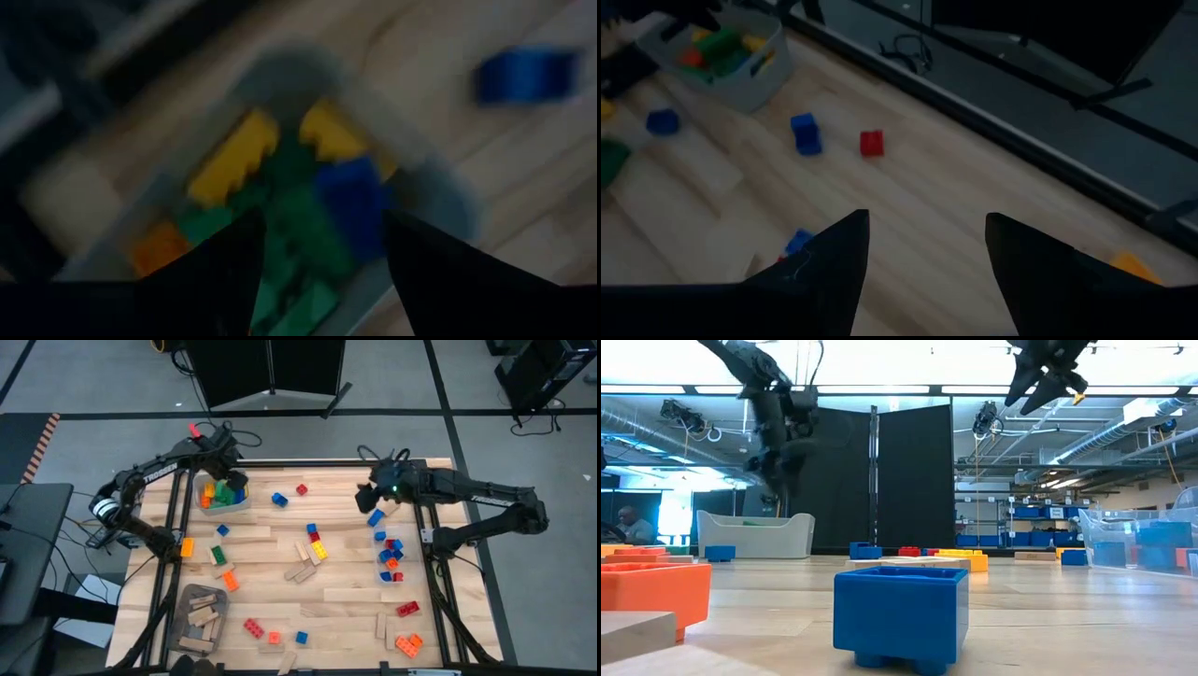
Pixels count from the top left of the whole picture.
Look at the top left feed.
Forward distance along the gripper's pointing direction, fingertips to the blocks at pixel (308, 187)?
Approx. 72 millimetres.

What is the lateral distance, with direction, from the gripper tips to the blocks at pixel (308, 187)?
Left 6 millimetres.

